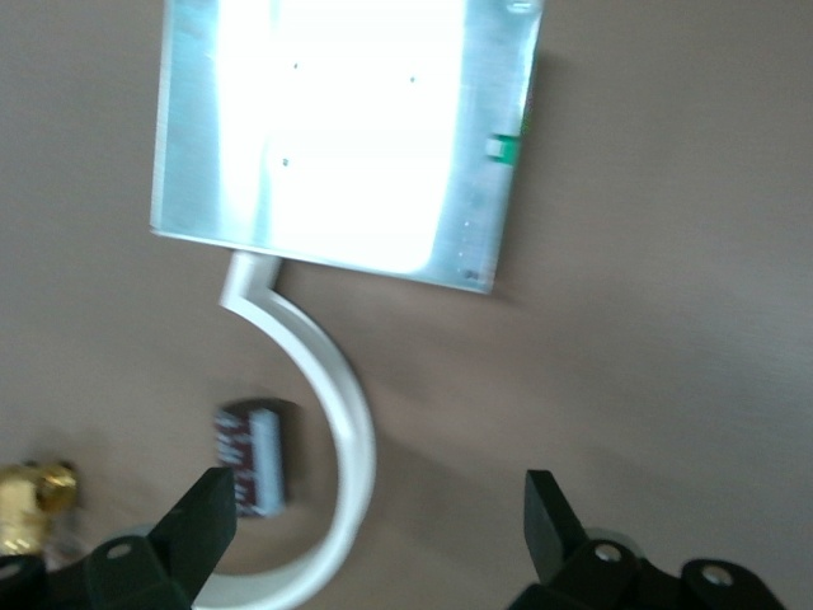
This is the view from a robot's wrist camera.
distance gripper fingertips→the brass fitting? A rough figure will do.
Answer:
19 cm
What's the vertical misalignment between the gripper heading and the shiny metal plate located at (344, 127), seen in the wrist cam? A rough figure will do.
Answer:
12 cm up
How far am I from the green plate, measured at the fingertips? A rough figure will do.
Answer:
Green plate not found
